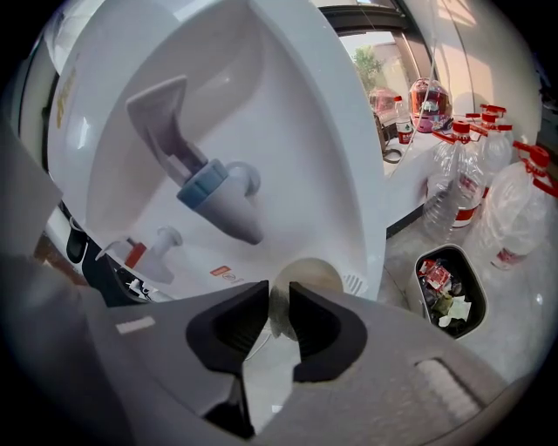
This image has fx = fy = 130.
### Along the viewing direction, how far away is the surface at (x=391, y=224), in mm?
Maybe 526mm.

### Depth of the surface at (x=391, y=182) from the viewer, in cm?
Looks like 39.8cm.

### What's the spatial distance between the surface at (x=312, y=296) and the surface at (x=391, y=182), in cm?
Looks like 54.8cm.

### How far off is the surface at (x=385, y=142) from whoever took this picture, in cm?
Around 45.0cm.

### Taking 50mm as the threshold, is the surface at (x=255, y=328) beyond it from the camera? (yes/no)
Yes.

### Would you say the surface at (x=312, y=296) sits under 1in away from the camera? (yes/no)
No.

